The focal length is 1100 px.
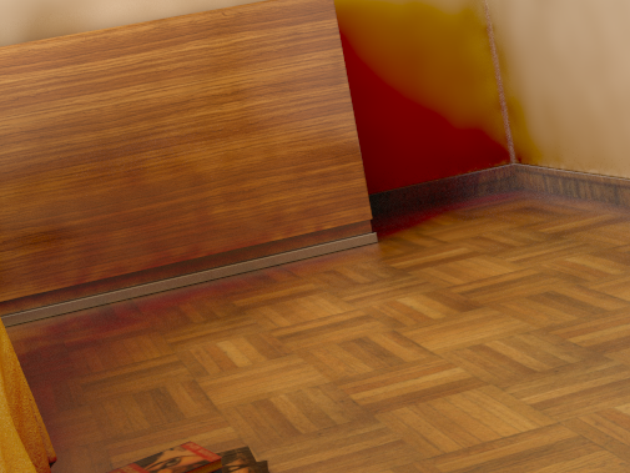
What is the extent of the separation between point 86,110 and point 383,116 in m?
1.29

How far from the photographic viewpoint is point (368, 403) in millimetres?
2390

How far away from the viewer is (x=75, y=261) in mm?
3614

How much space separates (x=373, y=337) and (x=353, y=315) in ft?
0.78

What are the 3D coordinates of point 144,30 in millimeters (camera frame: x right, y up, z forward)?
(-564, 676, 3581)

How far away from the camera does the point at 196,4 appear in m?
4.07

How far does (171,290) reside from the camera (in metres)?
3.73

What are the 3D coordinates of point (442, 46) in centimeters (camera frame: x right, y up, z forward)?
(51, 75, 439)

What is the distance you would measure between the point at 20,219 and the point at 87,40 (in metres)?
0.62

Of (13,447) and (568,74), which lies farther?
(568,74)

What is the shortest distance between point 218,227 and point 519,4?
1456 millimetres

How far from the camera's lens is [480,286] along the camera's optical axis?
3.16 m

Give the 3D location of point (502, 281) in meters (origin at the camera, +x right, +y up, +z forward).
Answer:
(0.51, -0.12, 3.17)

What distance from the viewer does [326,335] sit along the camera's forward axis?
2927 mm

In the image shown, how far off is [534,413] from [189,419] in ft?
2.39

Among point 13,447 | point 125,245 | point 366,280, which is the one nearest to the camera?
point 13,447

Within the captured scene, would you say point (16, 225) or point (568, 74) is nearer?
point (16, 225)

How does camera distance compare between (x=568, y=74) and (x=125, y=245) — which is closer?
(x=125, y=245)

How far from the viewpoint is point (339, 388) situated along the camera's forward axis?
8.23 feet

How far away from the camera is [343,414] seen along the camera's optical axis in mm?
2348

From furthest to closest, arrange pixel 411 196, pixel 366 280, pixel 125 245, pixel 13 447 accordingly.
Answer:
1. pixel 411 196
2. pixel 125 245
3. pixel 366 280
4. pixel 13 447

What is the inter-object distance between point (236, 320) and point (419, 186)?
144 cm

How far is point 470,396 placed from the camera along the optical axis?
2344 millimetres
